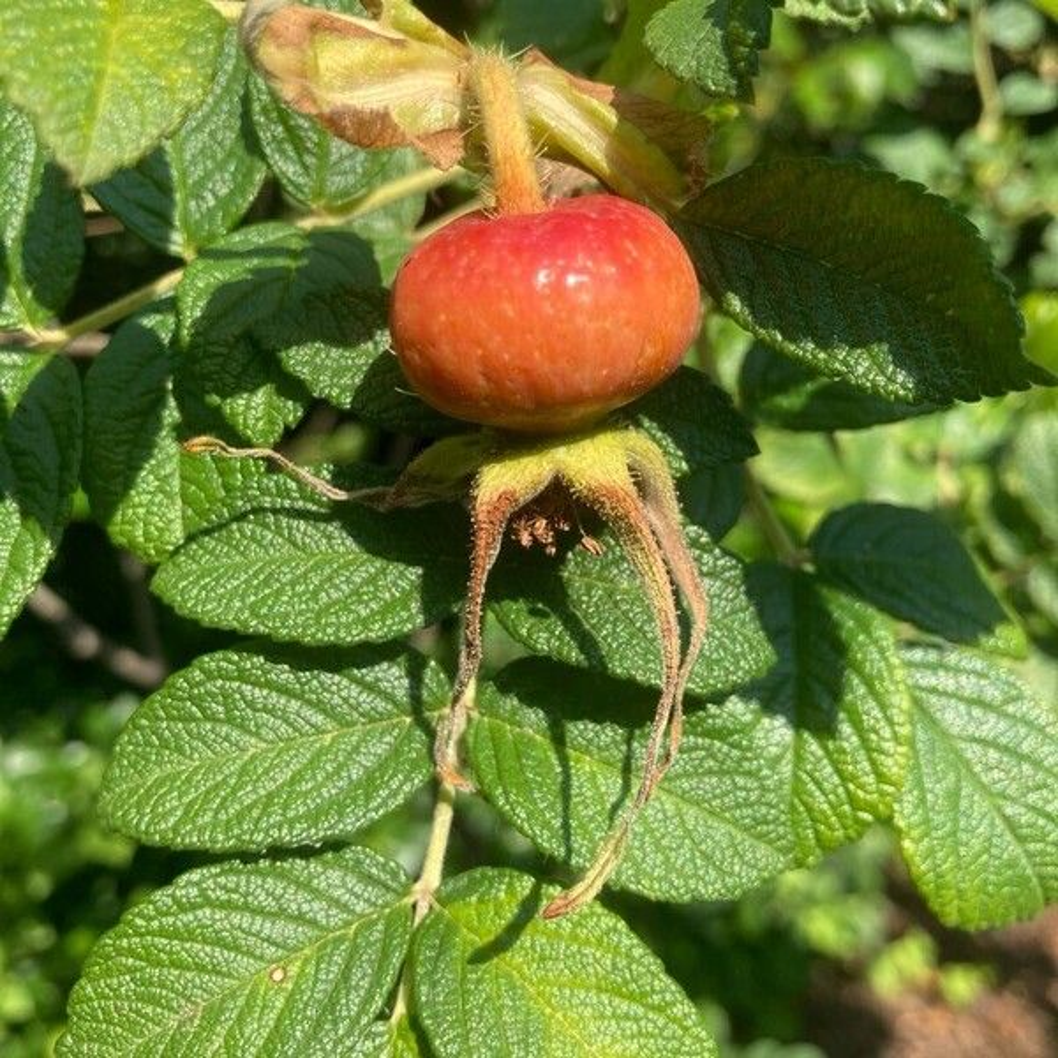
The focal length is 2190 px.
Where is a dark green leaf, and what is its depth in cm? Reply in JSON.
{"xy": [861, 284], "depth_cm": 18.4}
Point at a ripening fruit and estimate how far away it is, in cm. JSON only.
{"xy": [545, 314], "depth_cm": 16.8}
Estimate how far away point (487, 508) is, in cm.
18.1
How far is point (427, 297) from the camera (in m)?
0.17
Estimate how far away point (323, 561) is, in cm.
19.9
